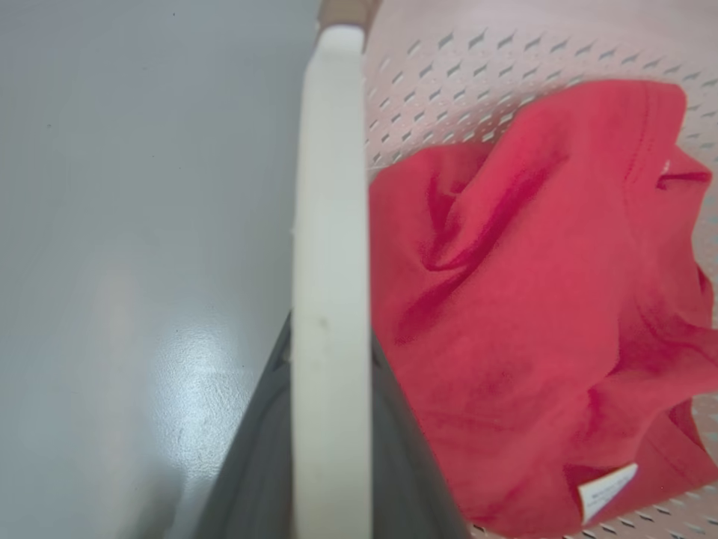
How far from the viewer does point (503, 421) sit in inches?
5.84

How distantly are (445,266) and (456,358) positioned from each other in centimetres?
3.9

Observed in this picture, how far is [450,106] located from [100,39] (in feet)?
0.69

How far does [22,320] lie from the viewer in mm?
178

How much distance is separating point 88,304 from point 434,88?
0.681ft

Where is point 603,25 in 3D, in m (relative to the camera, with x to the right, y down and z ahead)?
(0.093, -0.092, 0.136)

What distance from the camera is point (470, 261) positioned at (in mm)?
160

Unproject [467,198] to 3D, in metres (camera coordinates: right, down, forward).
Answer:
(0.046, -0.030, 0.156)

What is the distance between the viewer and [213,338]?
198 millimetres

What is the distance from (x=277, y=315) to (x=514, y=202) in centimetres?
13.5

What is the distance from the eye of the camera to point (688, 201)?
19.1cm

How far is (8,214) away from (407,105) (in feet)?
0.72

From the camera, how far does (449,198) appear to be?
168 mm

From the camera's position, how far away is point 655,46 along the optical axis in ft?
0.48

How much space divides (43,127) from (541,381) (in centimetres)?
28.5

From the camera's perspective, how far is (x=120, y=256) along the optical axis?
0.19m

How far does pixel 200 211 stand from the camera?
0.669 feet

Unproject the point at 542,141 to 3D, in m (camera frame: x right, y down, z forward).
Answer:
(0.080, -0.056, 0.160)
